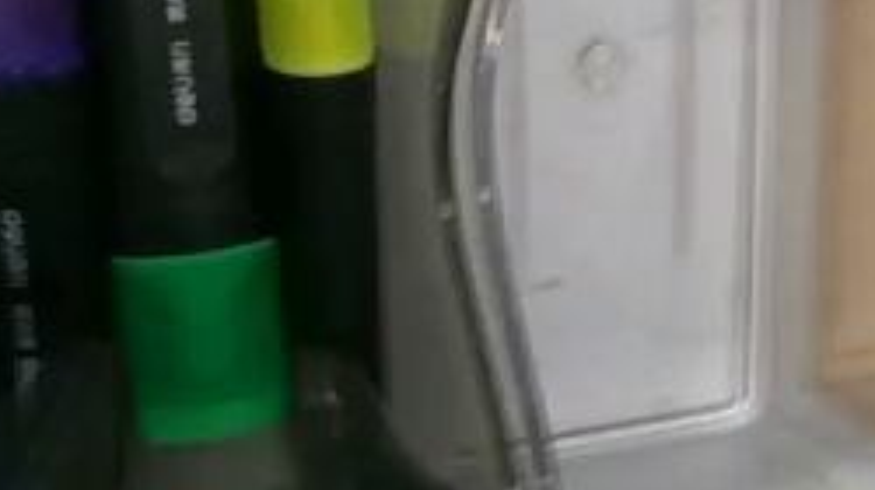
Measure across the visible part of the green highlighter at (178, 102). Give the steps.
Physical size ≈ 2.2 cm
Opposite edges: (107, 109), (253, 95)
Size in the image = √((253 − 107)² + (109 − 95)²) = 147 px
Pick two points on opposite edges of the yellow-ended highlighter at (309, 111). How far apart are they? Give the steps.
Physical size ≈ 1.6 cm
Opposite edges: (269, 115), (377, 106)
Size in the image = √((377 − 269)² + (115 − 106)²) = 108 px
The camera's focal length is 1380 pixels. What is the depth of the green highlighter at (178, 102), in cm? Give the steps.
Depth = focal length × physical size ÷ size in the image = 1380 × 2.2 ÷ 147 = 20.7 cm
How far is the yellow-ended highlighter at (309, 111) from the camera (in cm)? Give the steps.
Depth = focal length × physical size ÷ size in the image = 1380 × 1.6 ÷ 108 = 20.4 cm
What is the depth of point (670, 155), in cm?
24.7
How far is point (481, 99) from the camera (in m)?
0.190
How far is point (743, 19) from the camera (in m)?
0.243
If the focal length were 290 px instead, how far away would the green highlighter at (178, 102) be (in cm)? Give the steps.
Depth = focal length × physical size ÷ size in the image = 290 × 2.2 ÷ 147 = 4.3 cm
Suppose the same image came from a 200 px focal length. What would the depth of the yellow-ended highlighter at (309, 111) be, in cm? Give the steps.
Depth = focal length × physical size ÷ size in the image = 200 × 1.6 ÷ 108 = 3.0 cm
